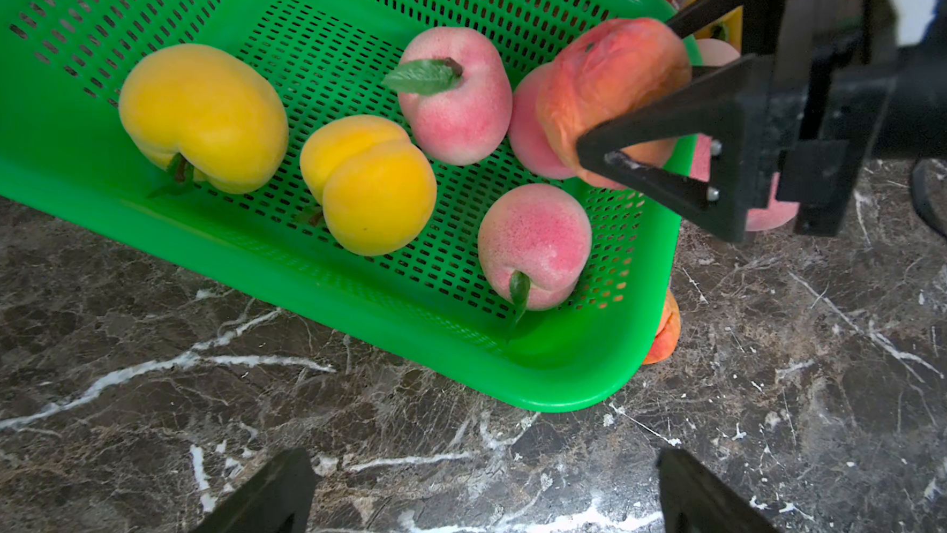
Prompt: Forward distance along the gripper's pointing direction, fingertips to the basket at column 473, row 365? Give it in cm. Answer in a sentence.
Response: Only counting the approach direction, the basket at column 473, row 365 is forward of the fingertip plane by 6.9 cm.

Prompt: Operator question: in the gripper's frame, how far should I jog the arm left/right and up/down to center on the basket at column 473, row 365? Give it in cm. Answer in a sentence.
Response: To line the gripper up with the basket at column 473, row 365 in its own frame, it should move 0.4 cm left and 2.9 cm down.

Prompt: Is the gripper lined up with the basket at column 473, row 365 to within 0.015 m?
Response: no

